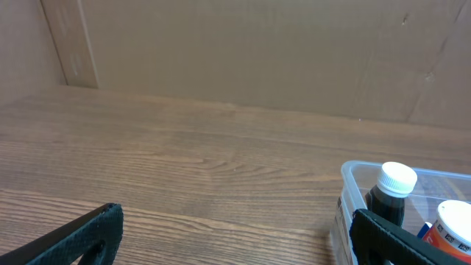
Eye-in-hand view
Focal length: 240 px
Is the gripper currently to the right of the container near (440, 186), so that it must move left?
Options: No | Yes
No
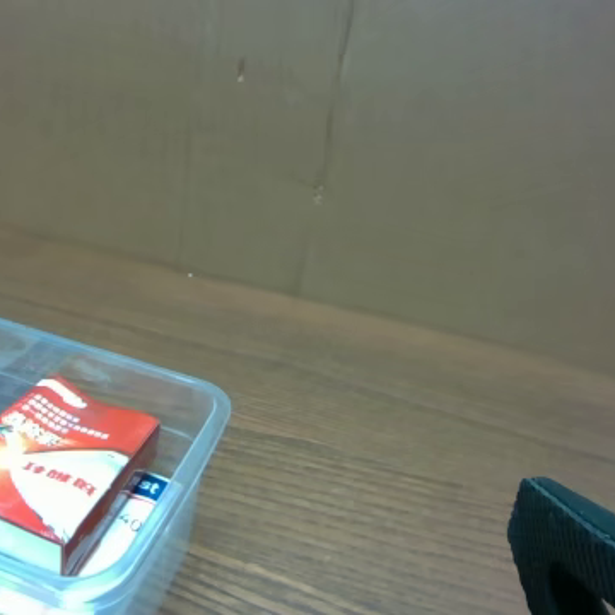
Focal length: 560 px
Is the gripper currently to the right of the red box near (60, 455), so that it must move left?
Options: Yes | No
Yes
